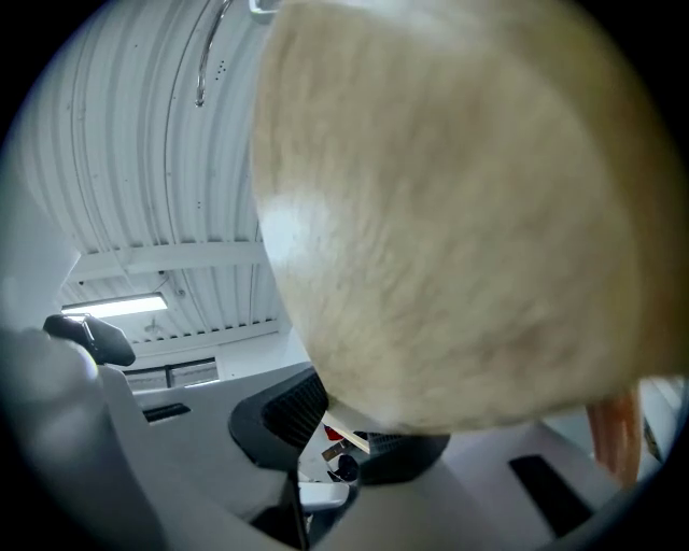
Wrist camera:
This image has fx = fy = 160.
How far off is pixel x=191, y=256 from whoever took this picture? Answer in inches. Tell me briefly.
The range from the camera to pixel x=191, y=256 is 42.2 in.
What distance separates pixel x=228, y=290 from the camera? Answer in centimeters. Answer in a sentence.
Seen from the camera, pixel x=228, y=290 lies at a depth of 158.9 cm.
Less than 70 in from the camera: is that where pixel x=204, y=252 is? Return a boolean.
True
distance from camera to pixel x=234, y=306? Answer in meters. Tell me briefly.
The z-distance from the camera to pixel x=234, y=306 is 1.820 m.
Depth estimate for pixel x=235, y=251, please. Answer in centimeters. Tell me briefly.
Pixel x=235, y=251 sits 130.7 cm from the camera.
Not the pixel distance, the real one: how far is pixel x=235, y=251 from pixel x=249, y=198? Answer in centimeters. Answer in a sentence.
The real-world distance between pixel x=235, y=251 and pixel x=249, y=198 is approximately 50.2 cm.
